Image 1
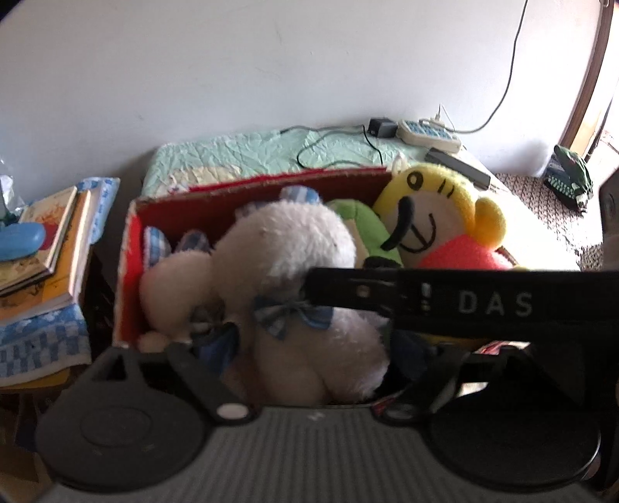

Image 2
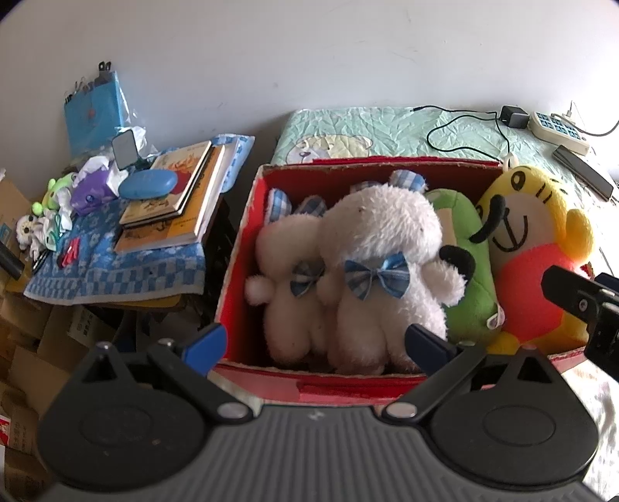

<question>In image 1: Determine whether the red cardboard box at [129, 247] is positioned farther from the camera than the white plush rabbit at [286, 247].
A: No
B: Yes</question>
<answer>B</answer>
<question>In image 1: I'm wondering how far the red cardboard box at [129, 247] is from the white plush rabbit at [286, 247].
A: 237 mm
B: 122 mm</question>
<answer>B</answer>
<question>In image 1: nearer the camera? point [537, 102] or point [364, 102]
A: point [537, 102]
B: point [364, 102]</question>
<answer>B</answer>
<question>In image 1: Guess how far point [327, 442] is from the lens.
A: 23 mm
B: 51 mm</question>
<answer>B</answer>
